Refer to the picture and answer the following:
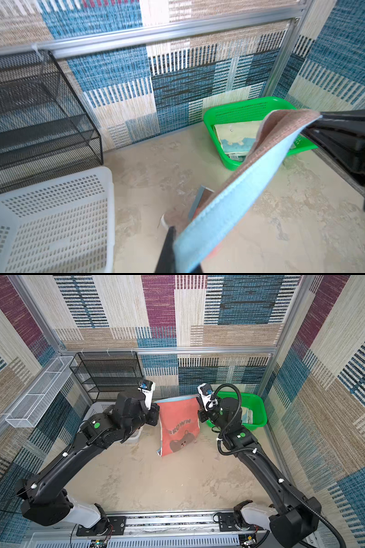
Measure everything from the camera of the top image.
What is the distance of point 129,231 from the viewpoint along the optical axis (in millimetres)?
448

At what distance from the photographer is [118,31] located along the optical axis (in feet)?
1.231

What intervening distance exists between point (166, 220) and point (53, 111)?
0.462 m

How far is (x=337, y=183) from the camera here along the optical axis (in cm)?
53.6

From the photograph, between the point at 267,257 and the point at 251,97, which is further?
the point at 251,97

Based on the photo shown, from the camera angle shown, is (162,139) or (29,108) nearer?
(29,108)

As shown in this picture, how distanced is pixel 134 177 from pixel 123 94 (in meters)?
0.276

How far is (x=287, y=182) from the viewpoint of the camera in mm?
541

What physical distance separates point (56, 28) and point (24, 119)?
280 millimetres

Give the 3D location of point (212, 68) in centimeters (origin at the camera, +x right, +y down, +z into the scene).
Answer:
(11.2, -24.5, 58.6)

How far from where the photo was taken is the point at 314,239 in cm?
43.8

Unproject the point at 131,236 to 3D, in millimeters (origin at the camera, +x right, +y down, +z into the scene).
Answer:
(-144, 265, 440)

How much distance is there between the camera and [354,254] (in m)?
0.419

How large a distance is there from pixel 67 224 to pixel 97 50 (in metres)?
0.471

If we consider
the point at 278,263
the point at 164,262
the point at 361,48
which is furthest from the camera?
the point at 361,48

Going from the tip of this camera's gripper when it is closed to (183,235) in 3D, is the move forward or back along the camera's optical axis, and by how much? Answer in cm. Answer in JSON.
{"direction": "back", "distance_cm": 1.8}

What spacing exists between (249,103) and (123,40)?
52.5 cm

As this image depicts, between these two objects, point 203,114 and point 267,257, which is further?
point 203,114

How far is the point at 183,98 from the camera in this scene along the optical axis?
2.055 ft

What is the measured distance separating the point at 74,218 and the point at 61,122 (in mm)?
284

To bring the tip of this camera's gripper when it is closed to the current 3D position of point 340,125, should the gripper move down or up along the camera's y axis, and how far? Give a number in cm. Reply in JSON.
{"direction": "up", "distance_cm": 5.8}

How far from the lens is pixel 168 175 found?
556mm

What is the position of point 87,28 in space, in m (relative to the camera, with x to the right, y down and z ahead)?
(-0.230, -0.246, 0.358)

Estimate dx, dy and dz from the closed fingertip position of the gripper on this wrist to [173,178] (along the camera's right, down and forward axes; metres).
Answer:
(-0.033, 0.089, 0.454)

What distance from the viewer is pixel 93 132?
54.7 centimetres

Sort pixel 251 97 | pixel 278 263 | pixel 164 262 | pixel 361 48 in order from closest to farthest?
pixel 164 262, pixel 278 263, pixel 361 48, pixel 251 97

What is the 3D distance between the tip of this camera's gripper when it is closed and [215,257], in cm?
41.2
